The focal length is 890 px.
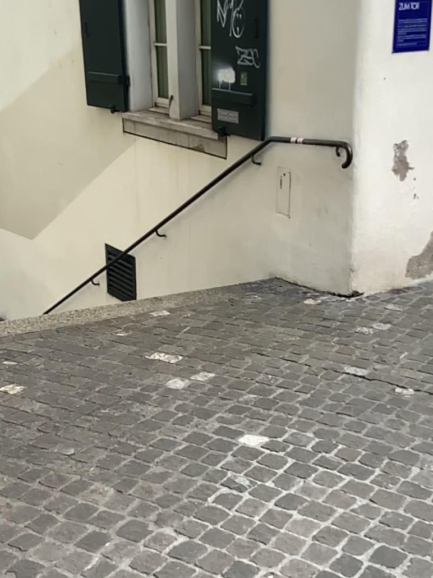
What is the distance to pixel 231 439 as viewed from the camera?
11.2 ft

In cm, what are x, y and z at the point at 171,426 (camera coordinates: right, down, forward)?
(-18, 55, 355)

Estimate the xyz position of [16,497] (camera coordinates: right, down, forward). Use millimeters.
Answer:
(-688, 718, 3030)

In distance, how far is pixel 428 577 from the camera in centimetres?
256

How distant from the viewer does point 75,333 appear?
15.2 feet

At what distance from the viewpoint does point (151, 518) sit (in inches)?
113

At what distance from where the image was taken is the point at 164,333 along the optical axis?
4597mm

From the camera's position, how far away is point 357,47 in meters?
4.88

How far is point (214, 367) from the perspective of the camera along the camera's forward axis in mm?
4123

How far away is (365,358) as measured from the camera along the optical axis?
416cm

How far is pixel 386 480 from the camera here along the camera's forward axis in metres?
3.10

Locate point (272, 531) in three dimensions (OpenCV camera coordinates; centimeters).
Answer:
(18, 77, 279)
